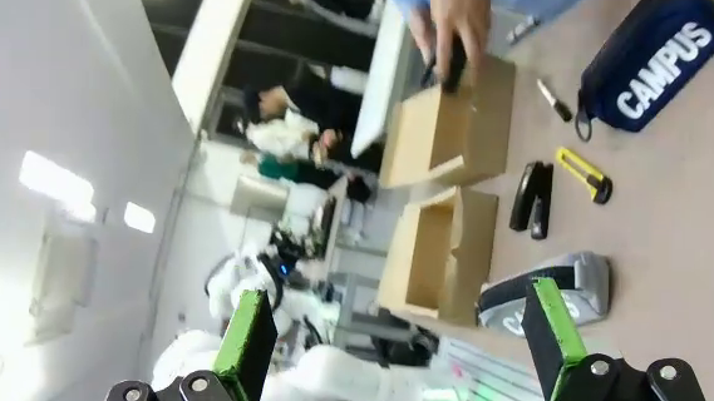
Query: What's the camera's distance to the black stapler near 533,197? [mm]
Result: About 670 mm
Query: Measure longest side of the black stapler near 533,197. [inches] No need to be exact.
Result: About 4 in
